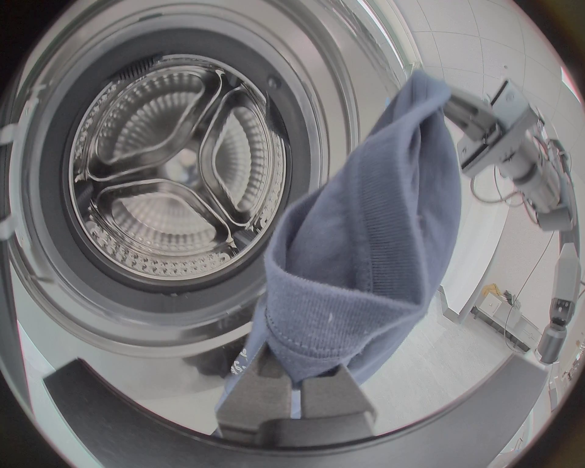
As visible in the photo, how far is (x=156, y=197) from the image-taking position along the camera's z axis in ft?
1.03

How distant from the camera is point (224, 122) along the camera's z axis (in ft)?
1.08

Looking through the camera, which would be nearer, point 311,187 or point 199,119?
point 311,187

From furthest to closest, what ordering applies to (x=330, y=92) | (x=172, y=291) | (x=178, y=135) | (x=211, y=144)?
(x=211, y=144)
(x=178, y=135)
(x=172, y=291)
(x=330, y=92)

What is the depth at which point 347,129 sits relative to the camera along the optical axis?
187 millimetres

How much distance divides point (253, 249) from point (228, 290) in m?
0.08

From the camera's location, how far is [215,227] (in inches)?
17.43

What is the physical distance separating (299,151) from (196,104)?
1.053ft

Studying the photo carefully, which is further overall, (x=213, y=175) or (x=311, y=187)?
(x=213, y=175)

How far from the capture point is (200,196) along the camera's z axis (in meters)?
0.37

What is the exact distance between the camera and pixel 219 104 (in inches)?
11.81

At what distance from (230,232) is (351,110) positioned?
434 mm

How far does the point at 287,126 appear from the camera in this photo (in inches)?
6.79

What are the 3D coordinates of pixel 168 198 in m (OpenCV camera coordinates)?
(-0.310, -0.088, 0.332)

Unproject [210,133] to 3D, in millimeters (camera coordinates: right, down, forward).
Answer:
(-196, -239, 314)

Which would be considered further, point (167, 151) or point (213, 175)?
point (213, 175)

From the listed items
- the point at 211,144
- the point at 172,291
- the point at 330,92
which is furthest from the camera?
the point at 211,144

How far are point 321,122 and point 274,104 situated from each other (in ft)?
0.20

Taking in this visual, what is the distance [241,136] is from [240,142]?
0.69 inches

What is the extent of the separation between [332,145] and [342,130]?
2.6cm

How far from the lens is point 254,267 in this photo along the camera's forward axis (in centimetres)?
23.9

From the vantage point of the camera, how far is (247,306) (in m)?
0.22

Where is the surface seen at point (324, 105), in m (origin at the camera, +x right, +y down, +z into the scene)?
(0.040, -0.155, 0.157)
